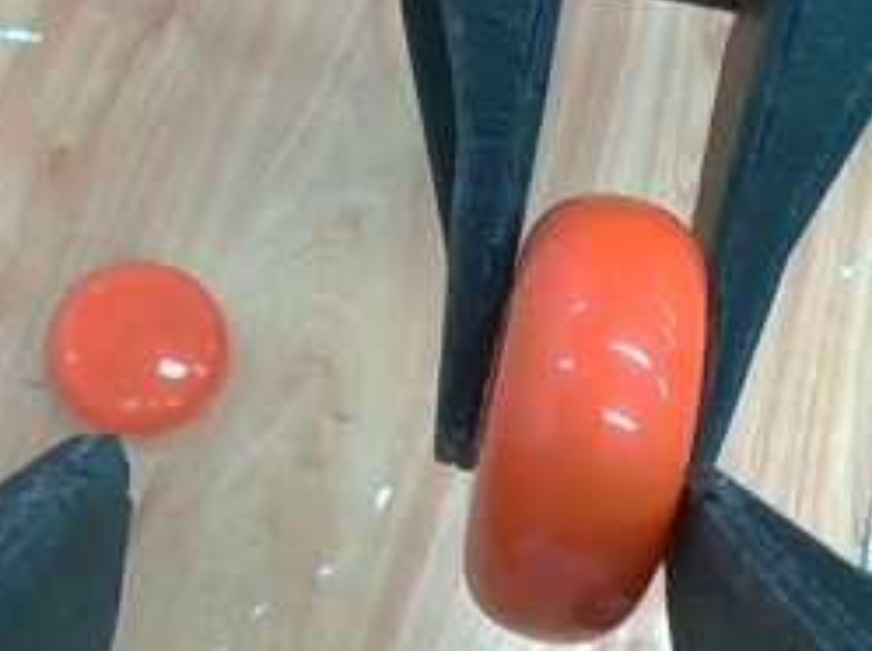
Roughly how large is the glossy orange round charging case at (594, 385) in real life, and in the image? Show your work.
Physical span ≈ 4.7 cm
Opposite edges: (549, 637), (629, 196)
Span in the image = √((629 − 549)² + (637 − 196)²) = 448 px
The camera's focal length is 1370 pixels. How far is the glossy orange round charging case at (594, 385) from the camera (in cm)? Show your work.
Distance = focal length × physical span ÷ span in the image = 1370 × 4.7 ÷ 448 = 14.4 cm
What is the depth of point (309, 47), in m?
0.435
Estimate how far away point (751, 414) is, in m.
0.406
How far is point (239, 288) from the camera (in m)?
0.402
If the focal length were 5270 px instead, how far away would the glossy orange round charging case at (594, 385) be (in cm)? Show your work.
Distance = focal length × physical span ÷ span in the image = 5270 × 4.7 ÷ 448 = 55.3 cm
